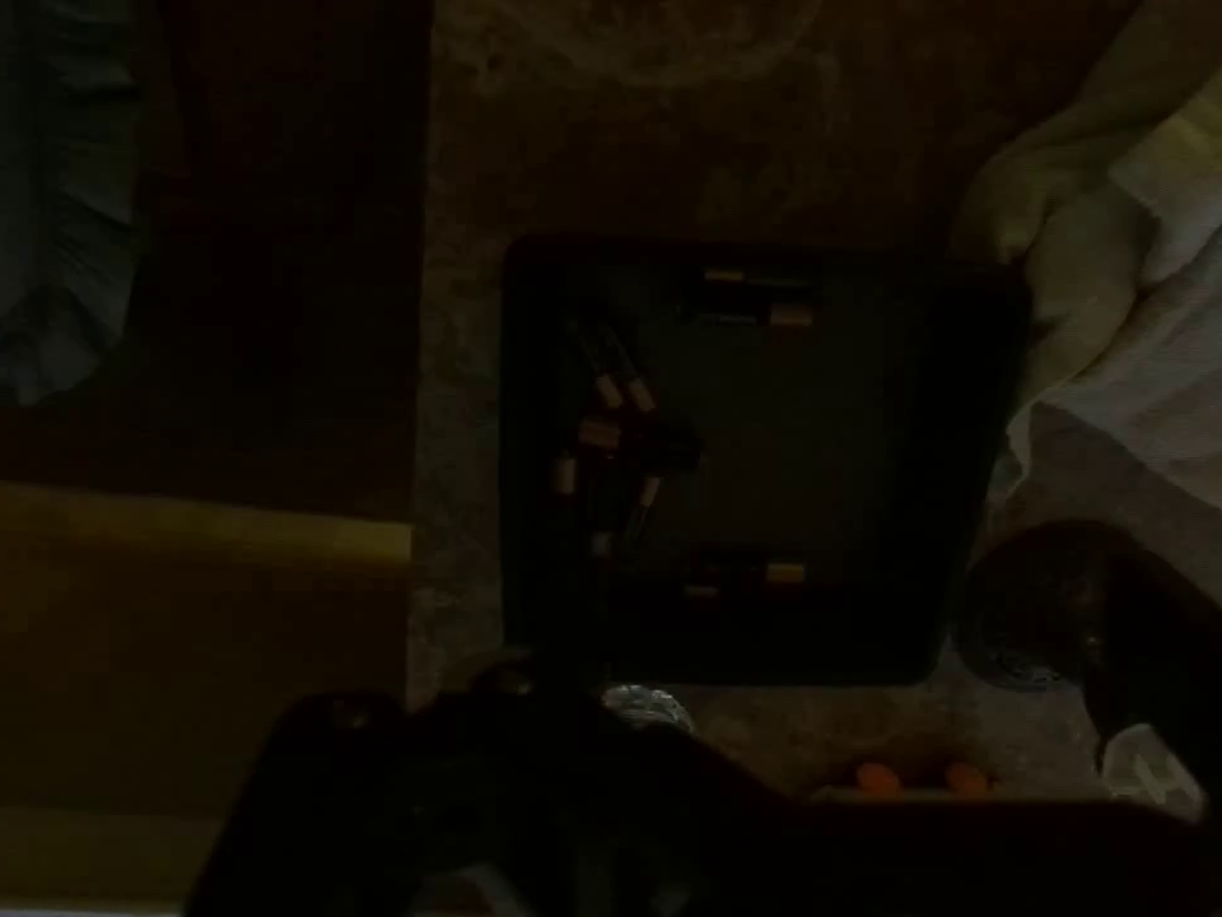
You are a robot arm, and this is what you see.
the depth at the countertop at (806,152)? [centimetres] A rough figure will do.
Approximately 33 centimeters
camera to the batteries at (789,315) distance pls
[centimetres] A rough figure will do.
Approximately 34 centimeters
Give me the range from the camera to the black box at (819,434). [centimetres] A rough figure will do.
Approximately 37 centimeters
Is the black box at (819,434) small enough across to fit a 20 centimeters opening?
Yes
